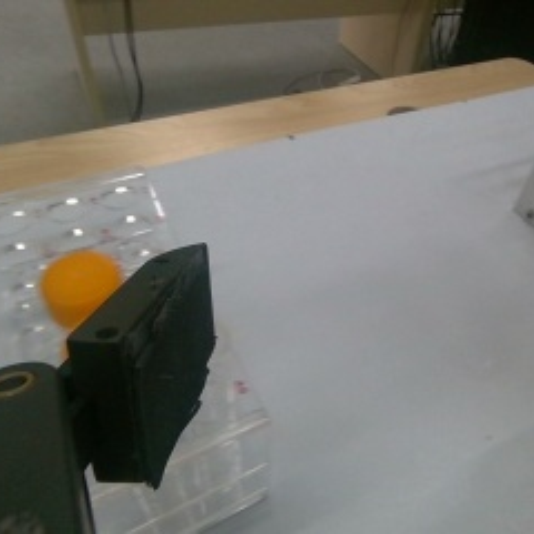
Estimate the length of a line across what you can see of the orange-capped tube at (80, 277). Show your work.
True span: about 2.0 cm
Endpoints: (49, 310), (104, 254)
Apparent span = sqrt((104 - 49)^2 + (310 - 254)^2) = 78 px
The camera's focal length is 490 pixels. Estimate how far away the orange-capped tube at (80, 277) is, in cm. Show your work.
Depth = focal length * true span / apparent span = 490 * 2.0 / 78 = 12.6 cm
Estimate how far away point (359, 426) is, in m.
0.24
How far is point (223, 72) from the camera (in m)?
1.95
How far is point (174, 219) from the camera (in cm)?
32.8
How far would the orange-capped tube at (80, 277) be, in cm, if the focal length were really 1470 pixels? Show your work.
Depth = focal length * true span / apparent span = 1470 * 2.0 / 78 = 37.7 cm
